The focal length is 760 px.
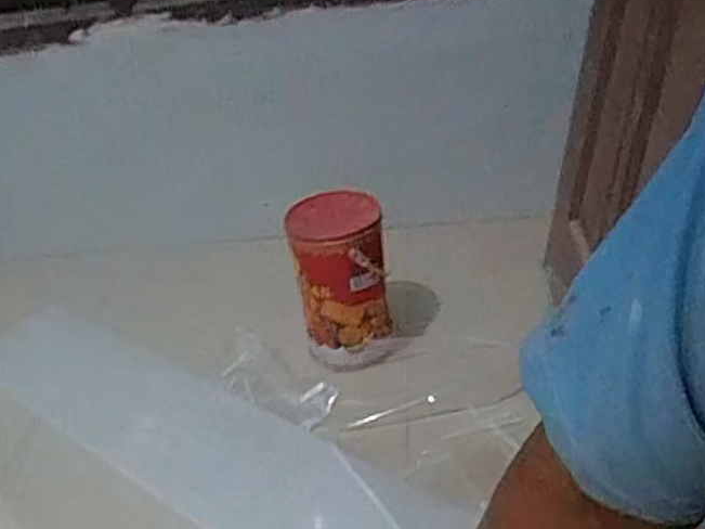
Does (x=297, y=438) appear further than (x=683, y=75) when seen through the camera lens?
Yes

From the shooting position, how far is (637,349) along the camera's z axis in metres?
0.307

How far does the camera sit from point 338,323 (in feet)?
3.877

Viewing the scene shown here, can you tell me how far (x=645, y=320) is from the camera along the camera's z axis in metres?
0.295

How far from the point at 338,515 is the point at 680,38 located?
0.689 m

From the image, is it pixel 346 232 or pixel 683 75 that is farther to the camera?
pixel 346 232

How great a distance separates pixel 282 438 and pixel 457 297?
474 mm

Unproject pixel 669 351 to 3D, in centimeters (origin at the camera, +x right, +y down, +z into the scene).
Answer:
(11.7, 3.2, 28.1)

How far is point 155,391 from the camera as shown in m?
1.252

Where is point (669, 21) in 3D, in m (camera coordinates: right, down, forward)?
(0.338, -0.259, 0.814)

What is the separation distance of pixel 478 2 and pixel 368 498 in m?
0.806

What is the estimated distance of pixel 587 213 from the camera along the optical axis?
3.698 ft

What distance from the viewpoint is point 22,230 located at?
1.647 metres

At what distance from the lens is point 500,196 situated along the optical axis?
5.207ft

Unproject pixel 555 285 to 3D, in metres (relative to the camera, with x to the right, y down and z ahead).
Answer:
(0.303, 0.032, 1.136)

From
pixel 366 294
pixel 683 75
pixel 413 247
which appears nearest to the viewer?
pixel 683 75

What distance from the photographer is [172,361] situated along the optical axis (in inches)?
50.70

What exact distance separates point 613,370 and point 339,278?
0.803 meters

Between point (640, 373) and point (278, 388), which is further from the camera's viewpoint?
point (278, 388)

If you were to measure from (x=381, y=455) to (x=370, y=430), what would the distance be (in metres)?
0.048

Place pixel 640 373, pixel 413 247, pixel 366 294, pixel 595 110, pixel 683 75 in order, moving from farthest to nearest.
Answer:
pixel 413 247 → pixel 366 294 → pixel 595 110 → pixel 683 75 → pixel 640 373

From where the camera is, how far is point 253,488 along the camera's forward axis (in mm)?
1012

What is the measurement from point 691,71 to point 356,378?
25.08 inches
